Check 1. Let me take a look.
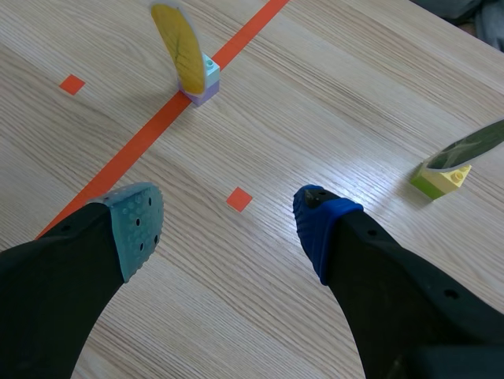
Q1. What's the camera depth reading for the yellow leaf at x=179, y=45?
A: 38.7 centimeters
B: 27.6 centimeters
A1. B

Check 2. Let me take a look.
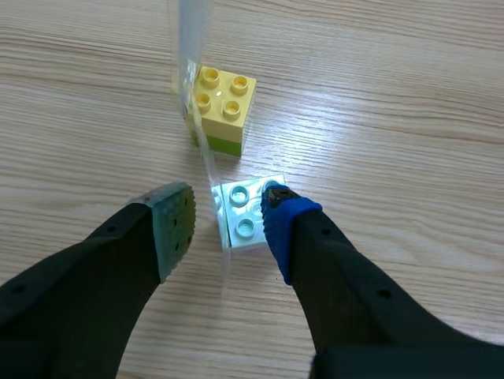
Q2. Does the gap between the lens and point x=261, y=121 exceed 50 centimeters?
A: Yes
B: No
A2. B

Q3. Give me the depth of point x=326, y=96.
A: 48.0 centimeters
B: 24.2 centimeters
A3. B

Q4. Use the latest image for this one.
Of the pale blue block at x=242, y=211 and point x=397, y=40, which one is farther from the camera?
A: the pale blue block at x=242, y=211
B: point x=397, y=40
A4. B

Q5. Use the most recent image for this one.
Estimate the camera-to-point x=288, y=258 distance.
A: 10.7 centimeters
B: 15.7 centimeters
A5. A

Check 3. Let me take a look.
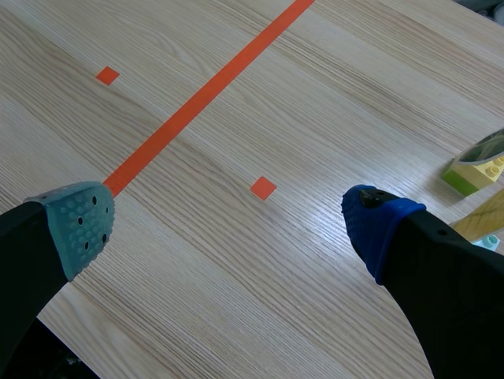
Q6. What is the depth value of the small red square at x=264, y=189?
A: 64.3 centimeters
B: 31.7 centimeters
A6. B

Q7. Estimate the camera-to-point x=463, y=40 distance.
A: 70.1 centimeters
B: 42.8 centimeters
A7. B

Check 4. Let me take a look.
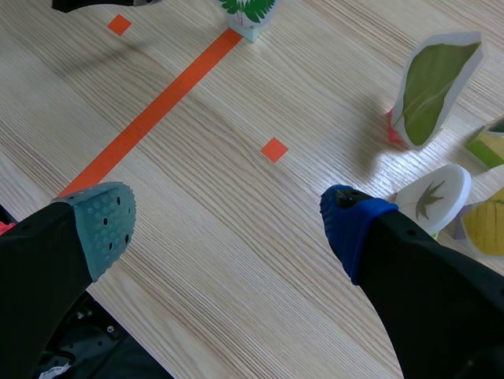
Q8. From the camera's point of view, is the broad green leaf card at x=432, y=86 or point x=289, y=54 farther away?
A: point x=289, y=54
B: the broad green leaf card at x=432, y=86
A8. A

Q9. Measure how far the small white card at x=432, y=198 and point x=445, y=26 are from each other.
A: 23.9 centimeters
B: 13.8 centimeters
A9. A

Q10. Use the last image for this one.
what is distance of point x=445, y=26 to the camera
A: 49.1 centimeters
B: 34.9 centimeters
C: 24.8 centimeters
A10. B

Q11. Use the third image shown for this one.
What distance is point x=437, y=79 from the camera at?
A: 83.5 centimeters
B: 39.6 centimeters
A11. B

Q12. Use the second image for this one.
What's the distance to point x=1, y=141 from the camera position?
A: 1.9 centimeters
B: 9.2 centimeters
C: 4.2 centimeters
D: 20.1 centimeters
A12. D

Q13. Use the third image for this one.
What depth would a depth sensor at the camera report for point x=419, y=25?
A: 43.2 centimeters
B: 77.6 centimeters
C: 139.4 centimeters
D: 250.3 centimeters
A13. A

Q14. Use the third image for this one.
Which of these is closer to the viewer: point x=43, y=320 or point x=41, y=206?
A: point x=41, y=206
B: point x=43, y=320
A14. A

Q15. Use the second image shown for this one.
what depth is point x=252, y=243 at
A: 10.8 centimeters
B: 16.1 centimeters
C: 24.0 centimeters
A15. B

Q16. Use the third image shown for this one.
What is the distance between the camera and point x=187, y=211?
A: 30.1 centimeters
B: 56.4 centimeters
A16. A

